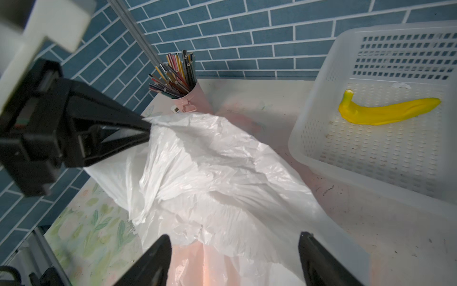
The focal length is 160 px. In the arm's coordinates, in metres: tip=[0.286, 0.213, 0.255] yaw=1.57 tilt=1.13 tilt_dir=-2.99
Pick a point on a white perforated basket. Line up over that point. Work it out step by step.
White perforated basket: pixel (397, 159)
Where the gripper would land: (275, 265)
Gap right in the picture ≈ 0.251 m
Gap up in the picture ≈ 0.147 m
Picture right, in the arm's axes = (cos(yaw), sin(yaw)) = (cos(1.57), sin(1.57)) = (0.001, 1.000)
Picture up, in the arm's axes = (-sin(yaw), cos(yaw)) = (-1.000, 0.001)
Move = gap right × picture right + gap up × picture up = 0.251 × (0.001, 1.000) + 0.147 × (-1.000, 0.001) = (-0.147, 0.251) m
Target = tip + move = (0.286, 0.213) + (-0.147, 0.251) = (0.139, 0.464) m
Length of the move = √((-0.147)² + 0.251²) = 0.291 m
Lined up before the move (within 0.02 m)? 0.291 ≥ 0.02, so no
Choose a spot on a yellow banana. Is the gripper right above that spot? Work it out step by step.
Yellow banana: pixel (357, 114)
Where the gripper would land: (275, 265)
Gap right in the picture ≈ 0.211 m
Gap up in the picture ≈ 0.232 m
Picture right, in the arm's axes = (cos(yaw), sin(yaw)) = (cos(1.57), sin(1.57)) = (0.001, 1.000)
Picture up, in the arm's axes = (-sin(yaw), cos(yaw)) = (-1.000, 0.001)
Move = gap right × picture right + gap up × picture up = 0.211 × (0.001, 1.000) + 0.232 × (-1.000, 0.001) = (-0.232, 0.211) m
Target = tip + move = (0.286, 0.213) + (-0.232, 0.211) = (0.054, 0.424) m
Length of the move = √((-0.232)² + 0.211²) = 0.314 m
Lined up (within 0.02 m)? 0.314 ≥ 0.02, so no
